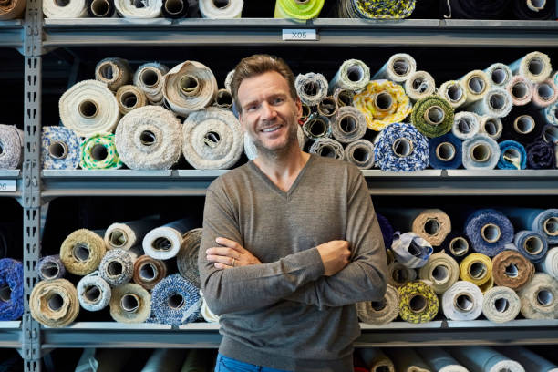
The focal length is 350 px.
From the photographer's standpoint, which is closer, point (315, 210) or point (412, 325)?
point (315, 210)

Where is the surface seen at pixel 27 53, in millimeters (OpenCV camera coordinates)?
(-908, -480, 1280)

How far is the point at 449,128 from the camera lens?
1.28 metres

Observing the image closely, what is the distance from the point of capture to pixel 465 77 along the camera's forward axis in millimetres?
1322

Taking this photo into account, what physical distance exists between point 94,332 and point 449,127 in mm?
1504

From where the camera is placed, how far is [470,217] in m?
1.38

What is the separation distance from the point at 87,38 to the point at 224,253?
37.9 inches

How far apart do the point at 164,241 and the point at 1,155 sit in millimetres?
654

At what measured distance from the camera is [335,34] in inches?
50.9

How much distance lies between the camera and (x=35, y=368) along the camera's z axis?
1.31 meters

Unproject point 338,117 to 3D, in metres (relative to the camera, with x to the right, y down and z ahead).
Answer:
(0.22, -0.25, 1.28)

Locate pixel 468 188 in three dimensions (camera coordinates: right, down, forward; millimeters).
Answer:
(702, 8, 1314)

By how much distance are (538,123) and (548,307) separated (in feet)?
2.28

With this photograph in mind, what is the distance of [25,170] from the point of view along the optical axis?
50.4 inches

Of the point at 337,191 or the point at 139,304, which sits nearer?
the point at 337,191

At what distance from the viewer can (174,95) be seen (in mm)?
1267

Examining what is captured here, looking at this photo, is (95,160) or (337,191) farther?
(95,160)

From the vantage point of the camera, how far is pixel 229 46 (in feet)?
5.31

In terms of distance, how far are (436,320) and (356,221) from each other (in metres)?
0.66

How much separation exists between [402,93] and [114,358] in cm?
159

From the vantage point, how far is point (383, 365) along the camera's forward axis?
136 centimetres
